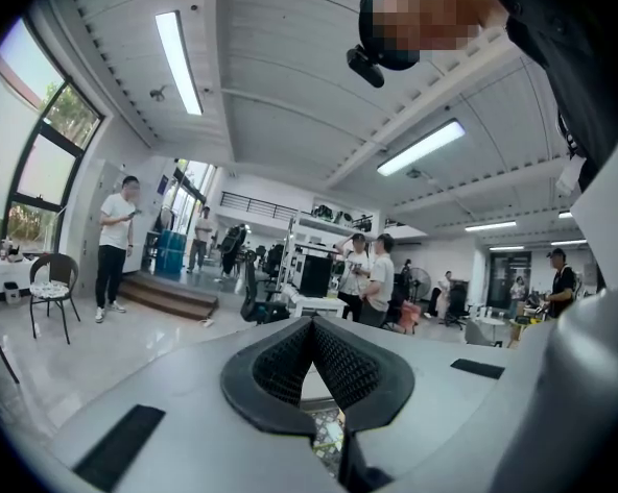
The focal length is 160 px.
Which has more distance from the camera: pixel x=200, y=131 or pixel x=427, y=212?

pixel x=427, y=212

What depth would a depth sensor at the camera report for pixel x=398, y=254?

about 6.32m

Please tell me whether pixel x=214, y=189 or pixel x=424, y=113 is farther from the camera.

pixel x=214, y=189

Given pixel x=424, y=215 and pixel x=337, y=147, return the one farther from the camera.

pixel x=424, y=215

